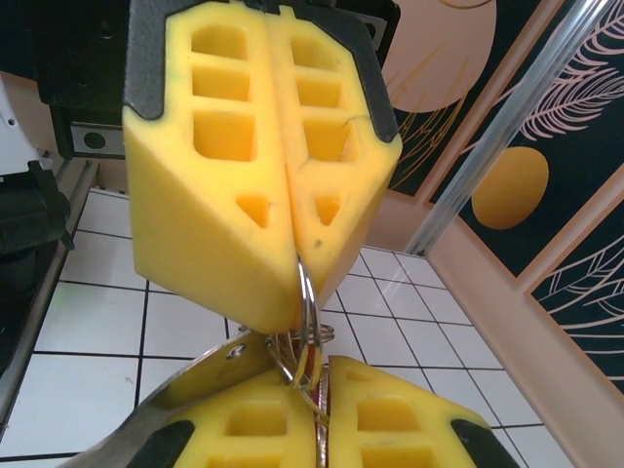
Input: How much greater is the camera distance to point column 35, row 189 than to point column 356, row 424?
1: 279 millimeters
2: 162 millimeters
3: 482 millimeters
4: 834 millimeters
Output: 1
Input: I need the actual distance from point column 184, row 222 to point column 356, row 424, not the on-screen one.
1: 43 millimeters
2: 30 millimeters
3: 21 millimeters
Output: 1
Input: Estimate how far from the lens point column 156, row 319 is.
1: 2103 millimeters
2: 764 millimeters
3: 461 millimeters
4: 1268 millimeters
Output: 3
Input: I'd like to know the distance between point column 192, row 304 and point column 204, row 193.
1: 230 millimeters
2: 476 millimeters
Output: 2
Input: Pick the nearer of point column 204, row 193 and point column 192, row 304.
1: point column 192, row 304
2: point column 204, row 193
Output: 2
